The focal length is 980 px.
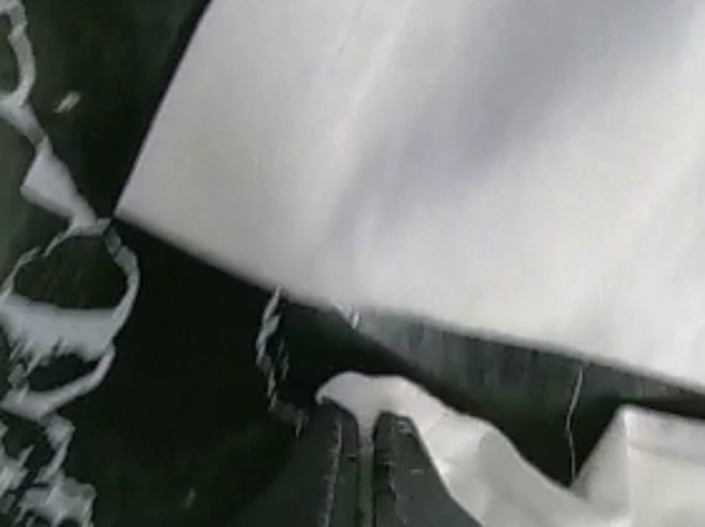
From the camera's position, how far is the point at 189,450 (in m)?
0.155

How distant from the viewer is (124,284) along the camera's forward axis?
14.6 centimetres

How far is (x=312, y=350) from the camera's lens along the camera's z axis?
6.12 inches

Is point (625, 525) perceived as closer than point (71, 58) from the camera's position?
No

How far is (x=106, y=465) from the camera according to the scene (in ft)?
0.502

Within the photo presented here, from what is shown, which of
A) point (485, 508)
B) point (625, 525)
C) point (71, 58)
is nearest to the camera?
point (485, 508)

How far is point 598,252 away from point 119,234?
7.4cm

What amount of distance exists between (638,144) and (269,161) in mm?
56

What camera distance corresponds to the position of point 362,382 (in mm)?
155

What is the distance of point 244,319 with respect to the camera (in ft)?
0.499

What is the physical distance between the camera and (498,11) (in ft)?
0.474

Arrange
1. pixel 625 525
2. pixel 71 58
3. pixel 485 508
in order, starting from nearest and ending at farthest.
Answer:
pixel 485 508 < pixel 71 58 < pixel 625 525

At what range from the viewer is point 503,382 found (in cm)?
16.4

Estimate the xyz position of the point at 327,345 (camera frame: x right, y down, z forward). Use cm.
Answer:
(-0.4, 1.3, 15.6)

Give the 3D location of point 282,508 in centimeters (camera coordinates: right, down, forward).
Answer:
(-0.7, 2.6, 10.3)

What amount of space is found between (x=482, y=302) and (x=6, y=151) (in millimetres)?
74

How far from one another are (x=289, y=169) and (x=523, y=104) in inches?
1.41

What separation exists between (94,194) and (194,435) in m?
0.041

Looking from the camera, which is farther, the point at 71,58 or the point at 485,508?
the point at 71,58

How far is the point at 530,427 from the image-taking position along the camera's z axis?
6.58 inches

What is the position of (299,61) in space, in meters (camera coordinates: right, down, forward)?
(-0.007, -0.029, 0.141)

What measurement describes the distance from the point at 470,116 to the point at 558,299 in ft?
0.111
